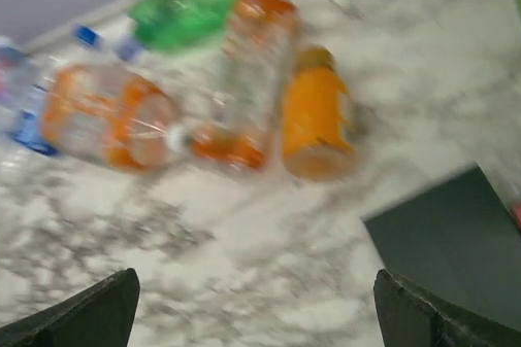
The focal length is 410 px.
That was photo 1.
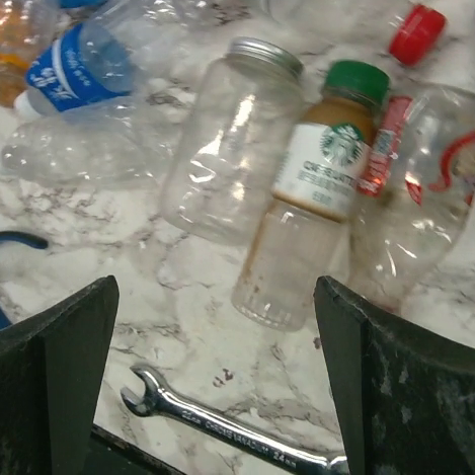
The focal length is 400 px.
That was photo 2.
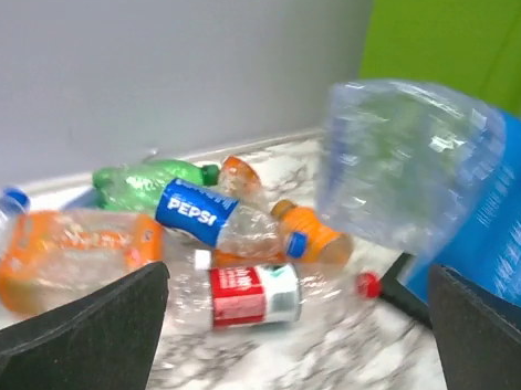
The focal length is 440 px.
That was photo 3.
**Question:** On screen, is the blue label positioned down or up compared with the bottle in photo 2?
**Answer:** up

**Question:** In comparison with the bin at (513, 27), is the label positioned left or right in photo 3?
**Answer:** left

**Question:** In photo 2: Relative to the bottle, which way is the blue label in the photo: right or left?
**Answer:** left

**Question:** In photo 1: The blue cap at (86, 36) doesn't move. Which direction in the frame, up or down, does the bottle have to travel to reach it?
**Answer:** up

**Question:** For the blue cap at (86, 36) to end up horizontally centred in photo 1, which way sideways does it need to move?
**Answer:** right

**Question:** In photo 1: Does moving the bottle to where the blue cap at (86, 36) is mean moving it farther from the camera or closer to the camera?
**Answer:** farther

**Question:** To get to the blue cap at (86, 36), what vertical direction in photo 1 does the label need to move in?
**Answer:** up

